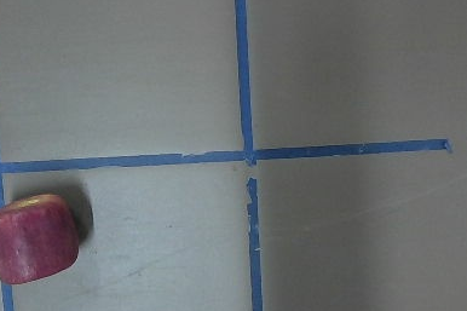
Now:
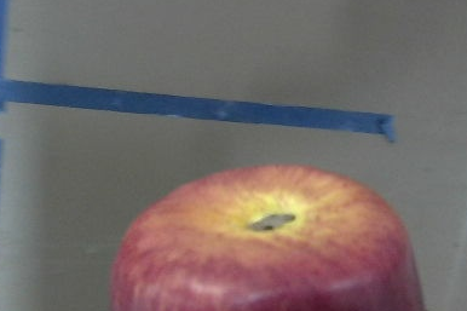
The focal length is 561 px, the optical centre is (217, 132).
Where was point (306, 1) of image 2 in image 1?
[392, 90]
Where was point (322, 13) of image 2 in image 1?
[401, 94]
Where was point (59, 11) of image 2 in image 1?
[276, 115]
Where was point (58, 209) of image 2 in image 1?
[286, 210]
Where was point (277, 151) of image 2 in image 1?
[390, 165]
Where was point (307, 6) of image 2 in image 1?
[393, 92]
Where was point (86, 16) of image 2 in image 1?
[289, 115]
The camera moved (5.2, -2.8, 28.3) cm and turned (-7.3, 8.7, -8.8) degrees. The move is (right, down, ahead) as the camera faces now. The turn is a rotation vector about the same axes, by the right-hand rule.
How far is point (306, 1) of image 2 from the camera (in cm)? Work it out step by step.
Match in image 1: (392, 90)
Lens distortion: small
With the camera's turn undone = (392, 90) rotated by (7.3, -8.7, 8.8) degrees = (314, 41)
Parallax in y = 41 - 1 = 40 px
Pixels from centre = 41 - 132 = -91 px
Depth = (focal length * move down - pixels from centre * move ahead) / parallax = (561 * (-2.8) - (-91) * 28.3) / 40 = (-1570.8 - (-2575.3)) / 40 = 1004.5 / 40 = 25.1 cm
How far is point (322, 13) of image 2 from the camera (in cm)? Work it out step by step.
Match in image 1: (401, 94)
Lens distortion: small
With the camera's turn undone = (401, 94) rotated by (7.3, -8.7, 8.8) degrees = (321, 46)
Parallax in y = 46 - 13 = 33 px
Pixels from centre = 46 - 132 = -86 px
Depth = (focal length * move down - pixels from centre * move ahead) / parallax = (561 * (-2.8) - (-86) * 28.3) / 33 = (-1570.8 - (-2433.8)) / 33 = 863 / 33 = 26.2 cm
